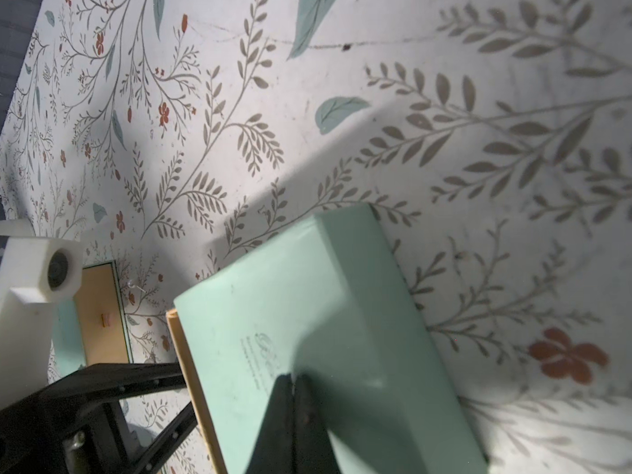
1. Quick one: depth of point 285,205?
Roughly 13.7 cm.
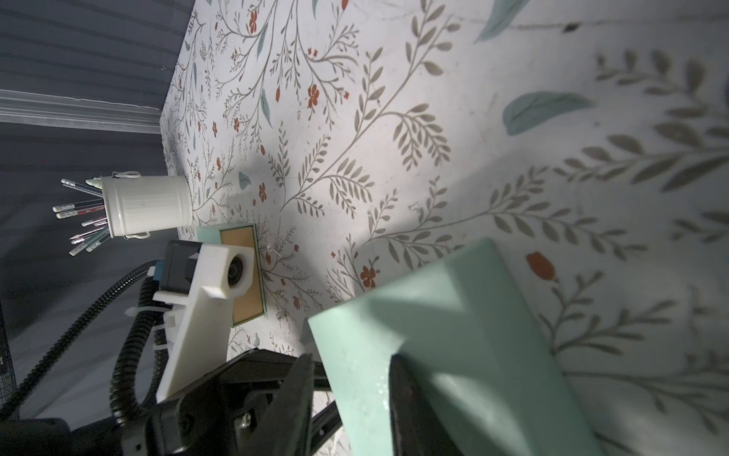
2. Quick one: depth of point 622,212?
Roughly 7.2 cm.
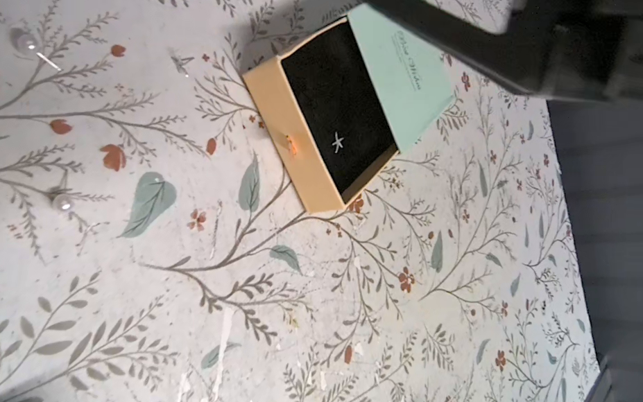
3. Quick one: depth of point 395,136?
Roughly 29.5 cm.
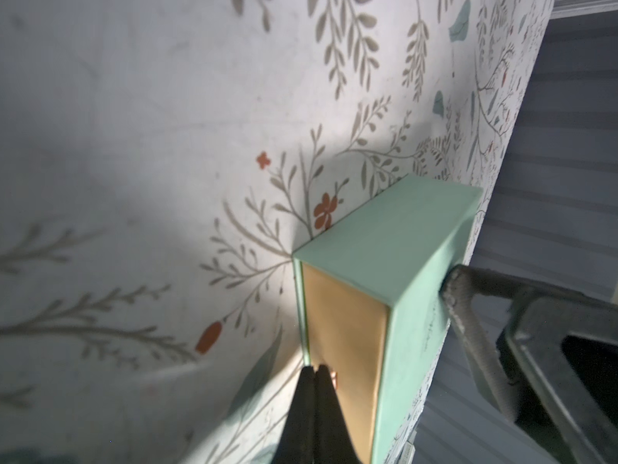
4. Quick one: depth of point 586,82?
Roughly 39.5 cm.
